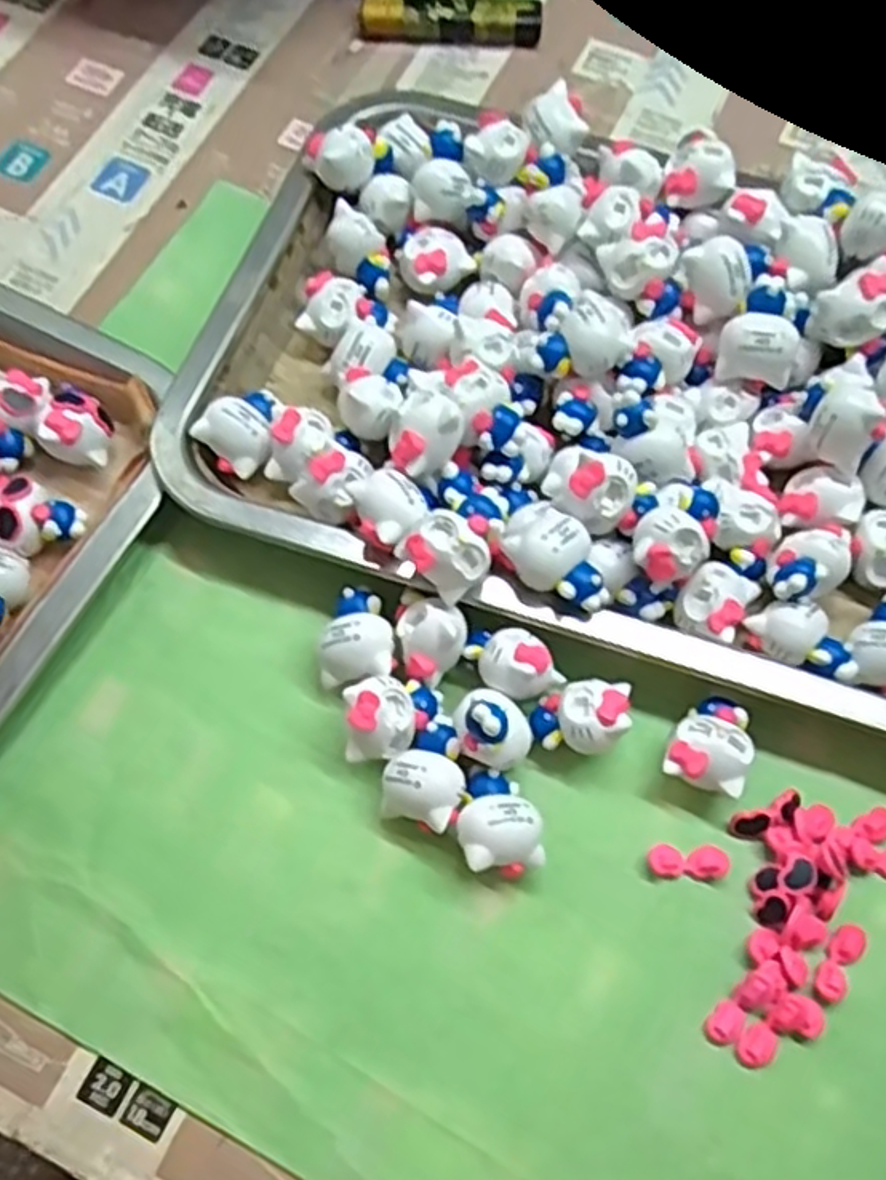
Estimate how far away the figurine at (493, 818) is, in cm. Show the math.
Opposite edges: (504, 774), (504, 878)
True size ~ 3.1 cm
Size in the image = 878 - 774 = 104 px
Focal length ~ 950 px
Distance from the camera = focal length * true size / size in the image = 950 * 3.1 / 104 = 28.3 cm
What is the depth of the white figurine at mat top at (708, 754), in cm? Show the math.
Opposite edges: (727, 699), (698, 789)
True size ~ 2.9 cm
Size in the image = sqrt((727 - 698)**2 + (789 - 699)**2) = 95 px
Distance from the camera = focal length * true size / size in the image = 950 * 2.9 / 95 = 29.0 cm
